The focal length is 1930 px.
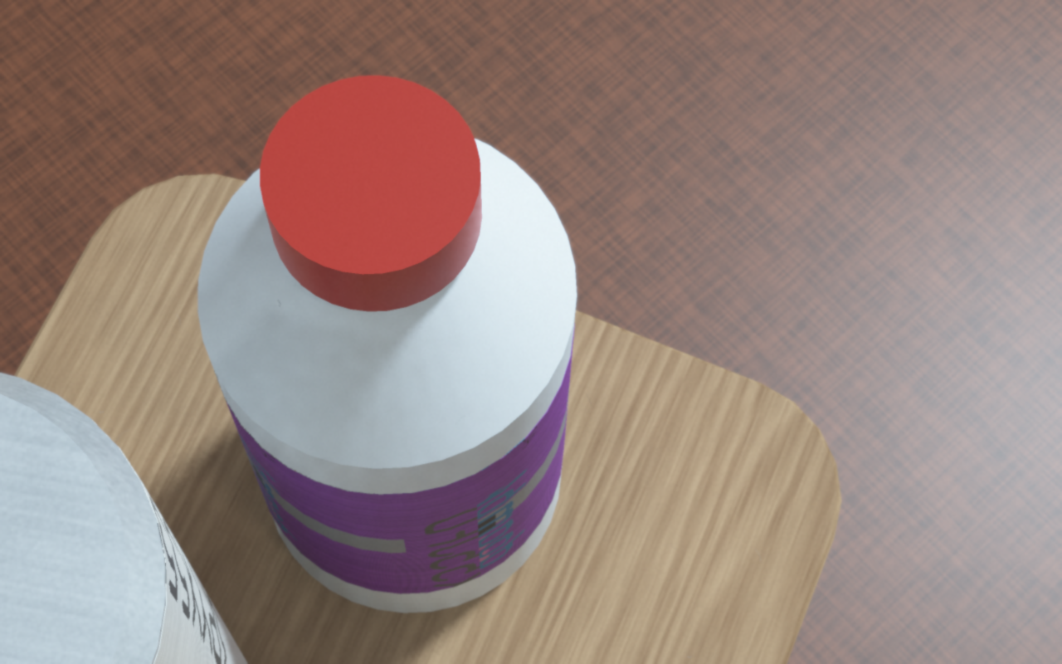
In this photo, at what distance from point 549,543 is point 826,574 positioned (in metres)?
0.173

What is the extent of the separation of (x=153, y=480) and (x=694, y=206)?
0.236 m

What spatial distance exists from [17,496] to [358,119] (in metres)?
0.068

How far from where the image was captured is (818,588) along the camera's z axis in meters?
0.527

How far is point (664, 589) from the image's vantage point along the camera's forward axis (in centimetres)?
37.3

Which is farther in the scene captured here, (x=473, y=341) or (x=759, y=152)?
(x=759, y=152)

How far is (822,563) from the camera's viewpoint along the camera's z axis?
0.376 m

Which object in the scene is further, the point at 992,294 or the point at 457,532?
the point at 992,294

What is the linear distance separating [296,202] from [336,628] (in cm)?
13.3

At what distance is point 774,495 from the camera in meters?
0.380

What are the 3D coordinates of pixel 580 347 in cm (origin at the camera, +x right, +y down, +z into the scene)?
(1.0, 0.3, 39.1)

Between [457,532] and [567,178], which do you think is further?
[567,178]

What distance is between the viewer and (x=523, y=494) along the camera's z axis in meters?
0.330

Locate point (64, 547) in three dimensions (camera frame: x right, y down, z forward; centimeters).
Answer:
(-6.0, 2.8, 24.9)

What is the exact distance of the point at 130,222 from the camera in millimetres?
400

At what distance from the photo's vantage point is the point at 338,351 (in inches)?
10.83

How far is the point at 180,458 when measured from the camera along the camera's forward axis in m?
0.381
